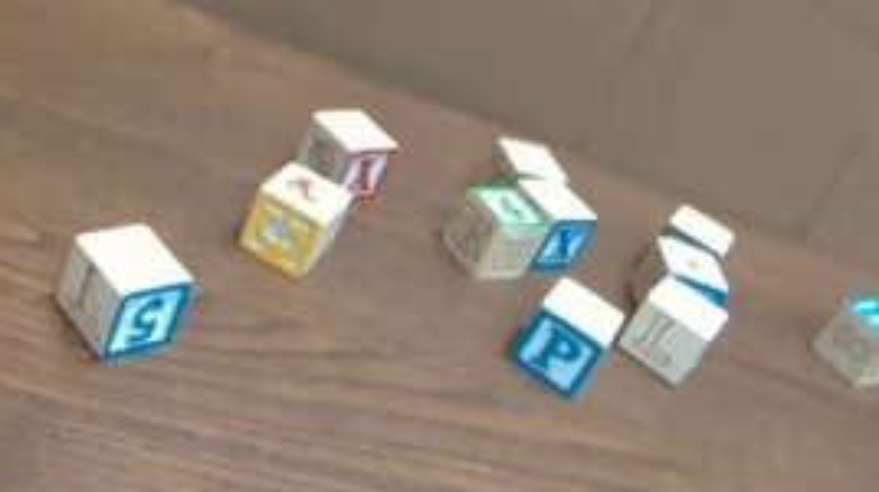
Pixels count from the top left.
Q1. Width of the pale wooden cube located at (126, 290) please. Round it.
A1. Approximately 4 centimeters

Q2. Work out how far the pale wooden cube located at (126, 290) is from the camera's viewpoint. Round it.
A2. Approximately 34 centimeters

